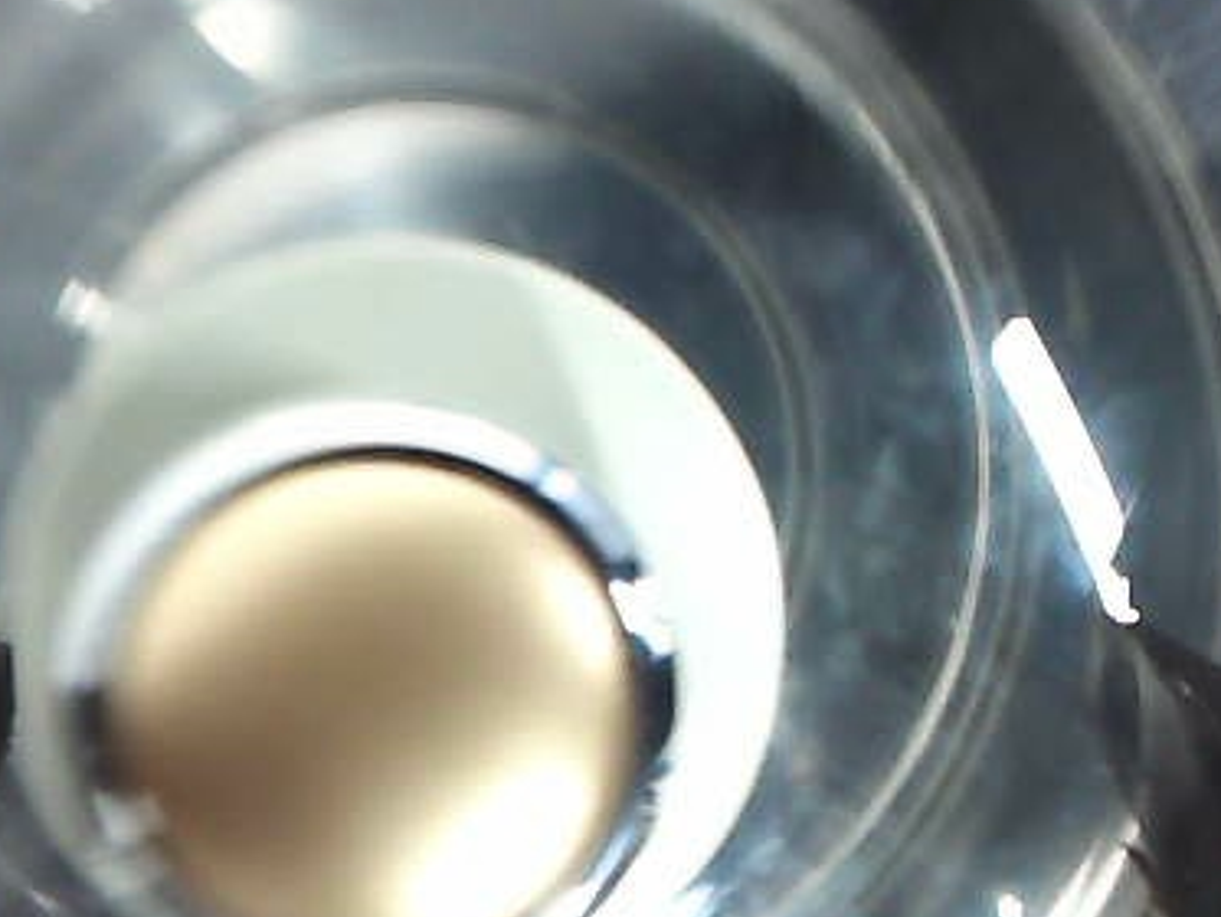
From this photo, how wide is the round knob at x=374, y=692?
39 mm
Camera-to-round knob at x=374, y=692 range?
109 mm
